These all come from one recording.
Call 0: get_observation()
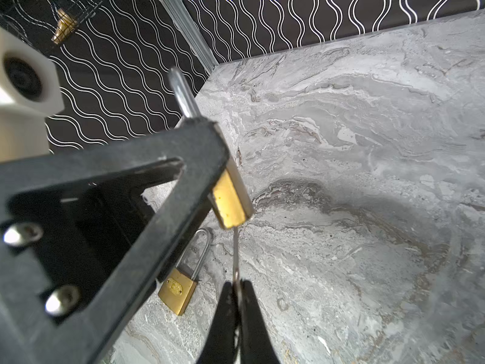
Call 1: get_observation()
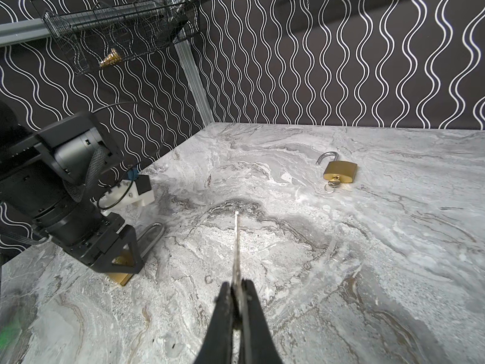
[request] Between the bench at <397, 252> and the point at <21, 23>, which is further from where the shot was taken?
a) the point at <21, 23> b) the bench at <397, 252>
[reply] a
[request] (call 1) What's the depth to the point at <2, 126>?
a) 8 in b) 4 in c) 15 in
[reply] a
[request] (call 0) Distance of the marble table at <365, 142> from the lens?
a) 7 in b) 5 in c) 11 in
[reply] c
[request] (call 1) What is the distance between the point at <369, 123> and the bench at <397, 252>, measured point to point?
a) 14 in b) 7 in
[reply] a
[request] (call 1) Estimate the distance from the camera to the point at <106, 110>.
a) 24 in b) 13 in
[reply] a
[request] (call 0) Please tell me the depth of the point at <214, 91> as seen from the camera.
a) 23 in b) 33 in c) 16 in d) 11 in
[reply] a
